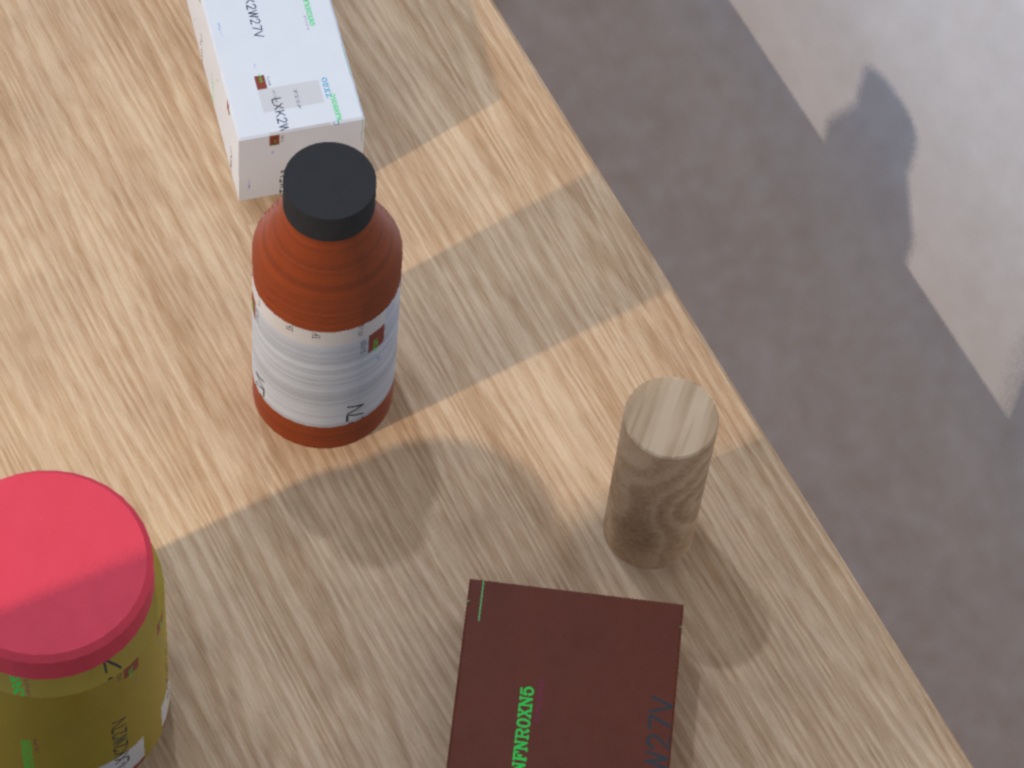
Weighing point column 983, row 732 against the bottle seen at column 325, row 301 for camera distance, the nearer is the bottle seen at column 325, row 301.
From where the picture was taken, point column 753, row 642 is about 118.2cm away.
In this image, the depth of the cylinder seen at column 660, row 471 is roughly 113.4cm.
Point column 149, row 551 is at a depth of 107.1cm.
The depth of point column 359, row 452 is 121.0cm.
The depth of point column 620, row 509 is 117.0cm.
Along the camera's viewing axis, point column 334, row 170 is 111.2cm out.
